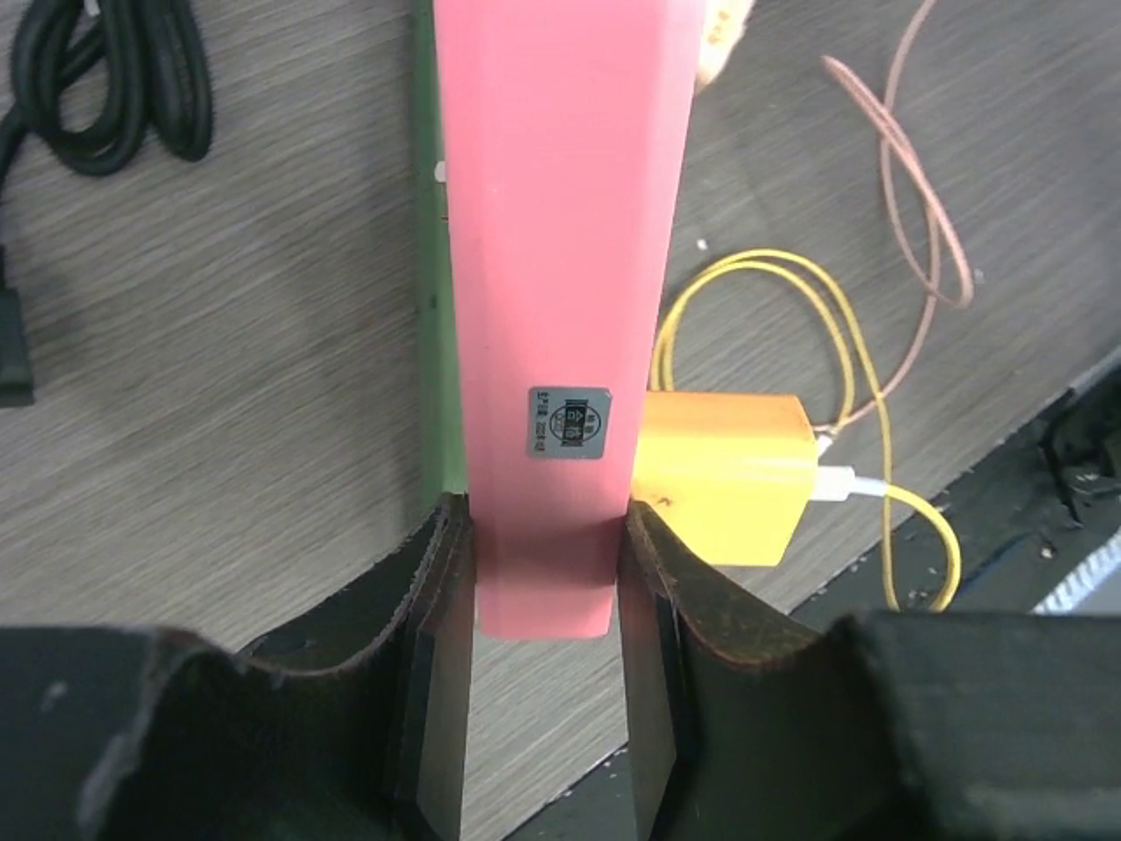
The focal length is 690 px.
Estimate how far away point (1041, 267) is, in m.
0.412
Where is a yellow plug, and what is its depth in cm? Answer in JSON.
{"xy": [726, 463], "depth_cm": 14.6}
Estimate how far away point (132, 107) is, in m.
0.226
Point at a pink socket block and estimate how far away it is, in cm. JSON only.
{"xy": [566, 95], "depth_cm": 8.0}
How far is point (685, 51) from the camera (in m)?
0.077
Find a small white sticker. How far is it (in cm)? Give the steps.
Location: (566, 416)
Edges: (529, 423), (606, 423)
Size in pixels = 606 − 529 = 77 px
Physical size ≈ 1.3 cm
Distance = focal length × physical size ÷ size in pixels = 690 × 1.3 ÷ 77 = 11.6 cm
